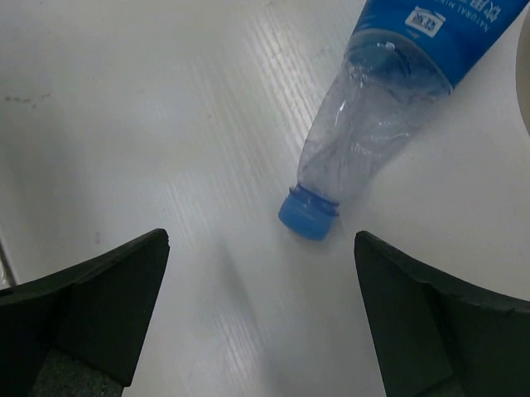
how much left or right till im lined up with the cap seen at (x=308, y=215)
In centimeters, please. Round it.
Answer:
right 3 centimeters
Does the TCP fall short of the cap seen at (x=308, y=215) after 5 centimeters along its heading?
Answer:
nope
